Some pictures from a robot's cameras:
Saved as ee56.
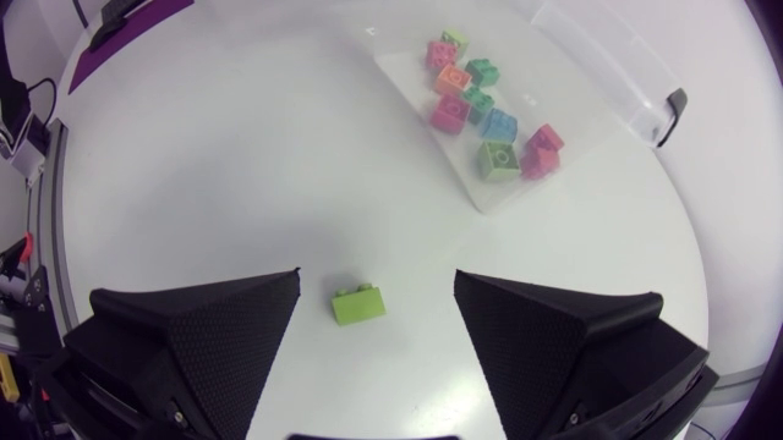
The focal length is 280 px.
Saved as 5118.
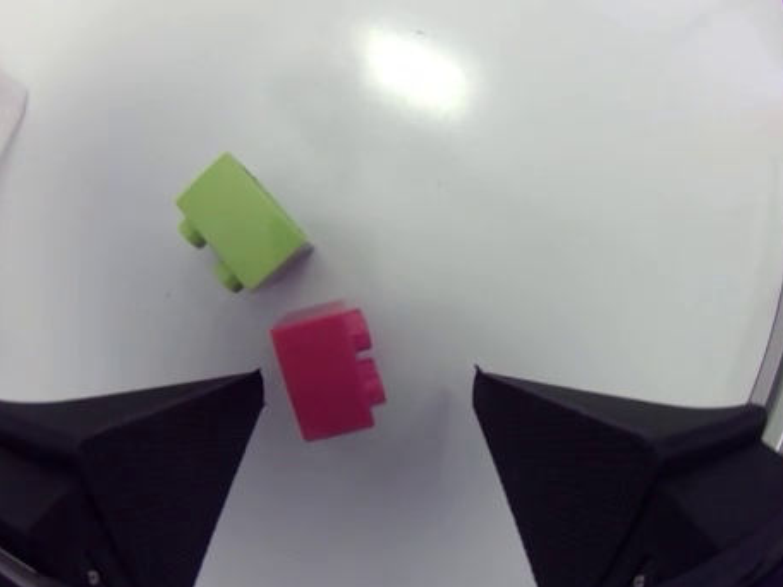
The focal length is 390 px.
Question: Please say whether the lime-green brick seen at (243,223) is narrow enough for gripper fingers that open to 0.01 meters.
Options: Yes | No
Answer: No

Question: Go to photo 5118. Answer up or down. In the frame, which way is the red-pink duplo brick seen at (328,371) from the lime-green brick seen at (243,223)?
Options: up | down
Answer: down

